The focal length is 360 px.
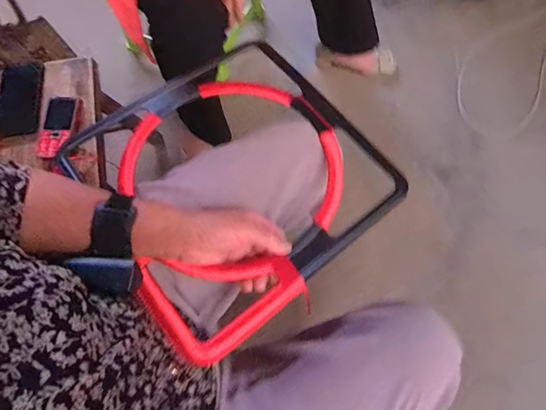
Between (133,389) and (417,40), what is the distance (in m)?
1.212

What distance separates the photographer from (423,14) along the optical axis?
1.120m

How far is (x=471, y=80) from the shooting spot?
101.2 centimetres

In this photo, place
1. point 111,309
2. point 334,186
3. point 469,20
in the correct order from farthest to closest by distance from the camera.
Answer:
point 469,20, point 334,186, point 111,309

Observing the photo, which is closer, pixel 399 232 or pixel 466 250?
pixel 466 250

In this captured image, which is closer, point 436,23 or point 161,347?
point 161,347

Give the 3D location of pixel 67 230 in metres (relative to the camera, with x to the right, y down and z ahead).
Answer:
(-0.195, 0.025, 0.361)

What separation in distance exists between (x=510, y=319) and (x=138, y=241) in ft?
2.395

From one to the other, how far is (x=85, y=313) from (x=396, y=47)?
3.885 ft

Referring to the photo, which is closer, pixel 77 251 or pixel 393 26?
pixel 77 251

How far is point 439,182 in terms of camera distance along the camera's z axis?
98.8 centimetres

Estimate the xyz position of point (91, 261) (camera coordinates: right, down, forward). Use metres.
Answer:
(-0.172, 0.054, 0.358)

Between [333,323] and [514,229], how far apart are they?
679 millimetres

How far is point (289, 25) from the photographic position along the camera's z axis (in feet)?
3.928

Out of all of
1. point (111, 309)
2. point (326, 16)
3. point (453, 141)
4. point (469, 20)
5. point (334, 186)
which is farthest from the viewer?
point (469, 20)

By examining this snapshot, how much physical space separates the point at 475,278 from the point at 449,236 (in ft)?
0.485

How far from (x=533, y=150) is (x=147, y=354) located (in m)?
0.992

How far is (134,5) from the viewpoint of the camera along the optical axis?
2.318 feet

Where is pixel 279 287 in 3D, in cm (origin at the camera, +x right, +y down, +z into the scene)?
(0.9, 9.2, 39.9)

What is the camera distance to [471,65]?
1.031 metres

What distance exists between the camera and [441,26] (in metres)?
1.097

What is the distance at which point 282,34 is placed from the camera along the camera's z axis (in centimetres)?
121.2

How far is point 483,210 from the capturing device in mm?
916
